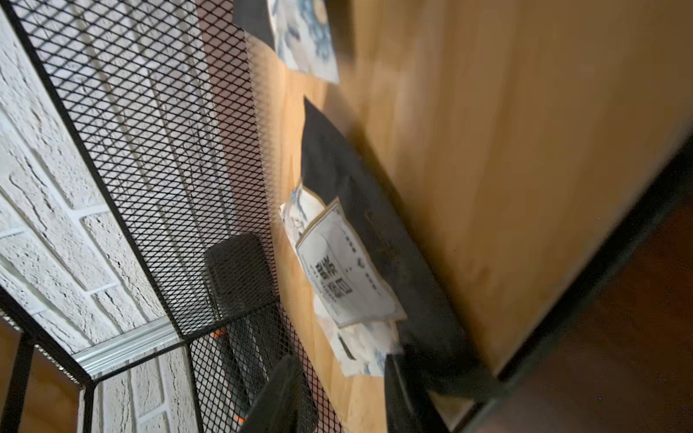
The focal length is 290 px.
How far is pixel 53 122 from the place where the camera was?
1.081 ft

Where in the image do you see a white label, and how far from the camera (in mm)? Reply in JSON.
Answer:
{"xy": [349, 268], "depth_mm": 93}

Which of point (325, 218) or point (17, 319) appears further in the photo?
point (17, 319)

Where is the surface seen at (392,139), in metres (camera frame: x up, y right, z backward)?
(0.018, 0.011, -0.072)

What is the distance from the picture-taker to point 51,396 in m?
0.16

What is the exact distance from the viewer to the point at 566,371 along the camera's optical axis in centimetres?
6.2

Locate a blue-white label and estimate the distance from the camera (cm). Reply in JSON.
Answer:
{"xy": [303, 13], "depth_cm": 6.3}

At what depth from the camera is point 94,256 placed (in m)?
0.45

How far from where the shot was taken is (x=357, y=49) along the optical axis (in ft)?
0.23

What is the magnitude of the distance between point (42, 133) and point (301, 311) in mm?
373

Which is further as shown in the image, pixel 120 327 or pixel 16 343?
pixel 120 327

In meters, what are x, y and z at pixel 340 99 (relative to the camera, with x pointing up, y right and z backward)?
(0.032, -0.002, -0.085)

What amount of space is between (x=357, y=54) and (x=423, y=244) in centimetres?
4.8

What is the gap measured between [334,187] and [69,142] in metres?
0.43

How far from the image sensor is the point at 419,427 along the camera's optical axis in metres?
0.07

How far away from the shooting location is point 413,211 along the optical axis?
0.244ft

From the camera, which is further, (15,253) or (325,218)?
(15,253)

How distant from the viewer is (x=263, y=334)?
33.5cm

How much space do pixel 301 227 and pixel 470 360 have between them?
68 millimetres
